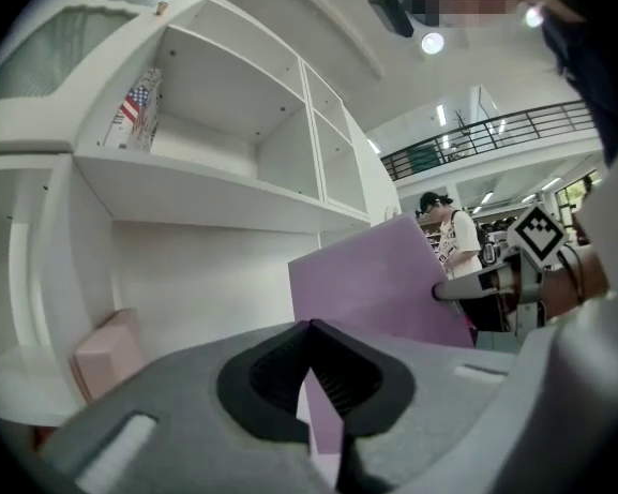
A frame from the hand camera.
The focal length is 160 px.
Looking at this photo, what's the depth of pixel 268,140 in cm? Answer: 46.9 centimeters or so.
From the camera, how far is pixel 413,146 in cm? Answer: About 333.3 centimeters.
Is pixel 249,130 at a shallower depth than pixel 395,331? Yes or no? Answer: No.
Ranking pixel 197,288 and pixel 253,263 by distance from the camera, which comes out farther? Answer: It would be pixel 253,263.
Could you estimate how far pixel 361,192 is from the camera in cm? Answer: About 56.7 centimeters from the camera.
